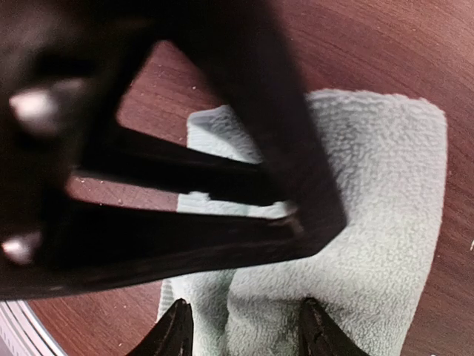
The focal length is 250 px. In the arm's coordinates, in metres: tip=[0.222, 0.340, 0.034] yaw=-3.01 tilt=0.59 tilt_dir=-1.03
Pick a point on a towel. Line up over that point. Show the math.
Towel: pixel (386, 142)
Going straight down, the gripper lands at: (244, 311)
Gap right in the image ~ 0.056 m
Gap up in the image ~ 0.063 m
Image right, in the arm's axes = (cos(yaw), sin(yaw)) = (cos(-3.01), sin(-3.01)) = (-0.991, -0.131)
Image up, in the arm's axes = (-sin(yaw), cos(yaw)) = (0.131, -0.991)
Move = gap right * image right + gap up * image up = 0.056 * (-0.991, -0.131) + 0.063 * (0.131, -0.991) = (-0.047, -0.070) m
Target = tip + move = (0.222, 0.340) + (-0.047, -0.070) = (0.175, 0.270) m
Distance to move = sqrt((-0.047)**2 + (-0.070)**2) = 0.084 m
Already lined up (within 0.02 m)? 0.084 >= 0.02, so no
